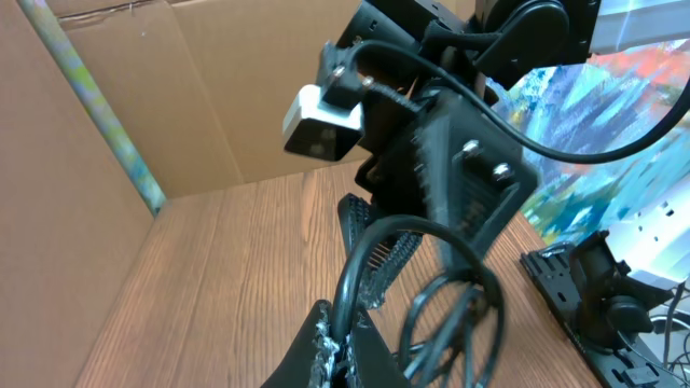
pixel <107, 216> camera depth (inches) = 28
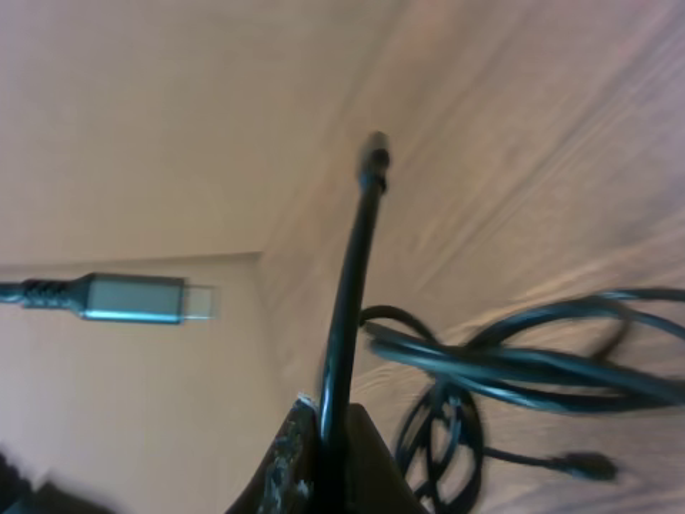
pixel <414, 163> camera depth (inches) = 22
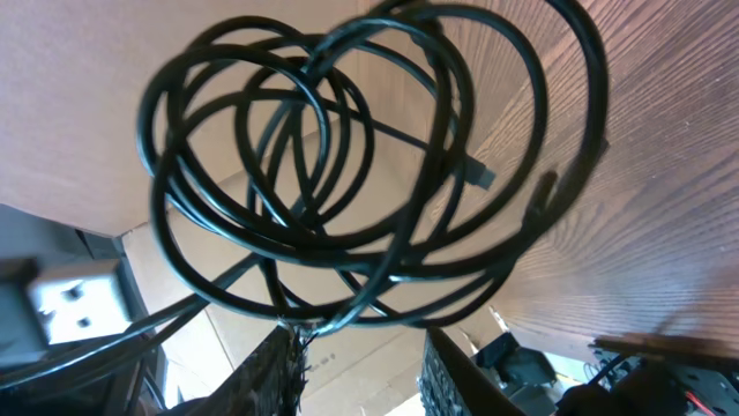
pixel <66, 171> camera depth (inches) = 27
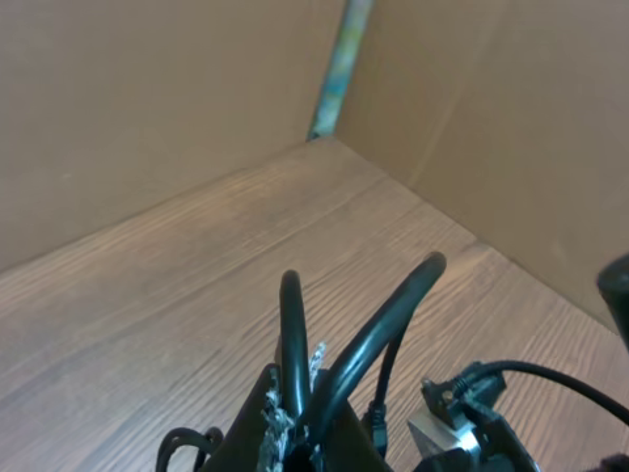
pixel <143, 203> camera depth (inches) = 25
